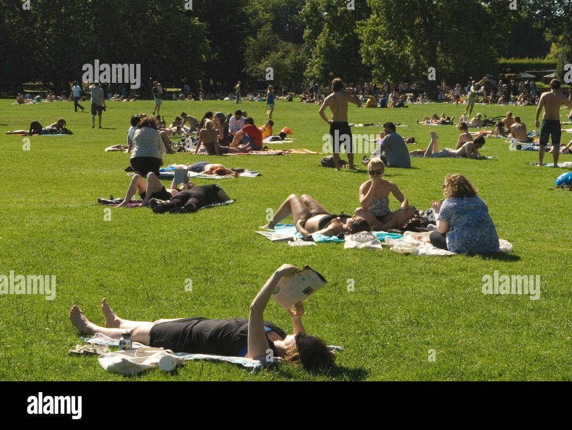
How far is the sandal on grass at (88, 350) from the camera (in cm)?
653.1
